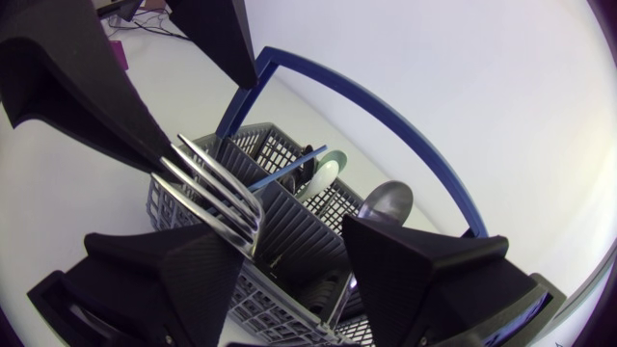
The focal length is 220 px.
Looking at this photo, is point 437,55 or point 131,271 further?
point 437,55

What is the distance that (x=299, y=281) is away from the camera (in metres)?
0.207

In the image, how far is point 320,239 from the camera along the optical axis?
18.6cm

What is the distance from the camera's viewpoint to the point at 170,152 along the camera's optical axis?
6.2 centimetres

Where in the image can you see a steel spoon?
[386,201]

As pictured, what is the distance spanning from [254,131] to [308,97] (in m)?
0.575

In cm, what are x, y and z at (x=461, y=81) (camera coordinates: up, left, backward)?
(23.8, -47.4, -48.2)

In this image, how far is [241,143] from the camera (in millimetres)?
229

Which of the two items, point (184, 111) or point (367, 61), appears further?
point (367, 61)

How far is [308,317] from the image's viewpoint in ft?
0.391

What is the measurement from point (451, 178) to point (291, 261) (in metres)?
0.164

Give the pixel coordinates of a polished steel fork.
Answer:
(216,197)

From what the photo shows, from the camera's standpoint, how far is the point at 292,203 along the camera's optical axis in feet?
0.624

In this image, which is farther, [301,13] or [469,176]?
[301,13]

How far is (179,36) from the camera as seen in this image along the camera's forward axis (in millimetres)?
677

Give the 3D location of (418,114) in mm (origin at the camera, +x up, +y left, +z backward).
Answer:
(145, -358, -579)

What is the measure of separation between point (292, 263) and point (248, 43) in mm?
196

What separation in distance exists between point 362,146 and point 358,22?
42.5 centimetres

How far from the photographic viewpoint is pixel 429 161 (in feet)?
0.382
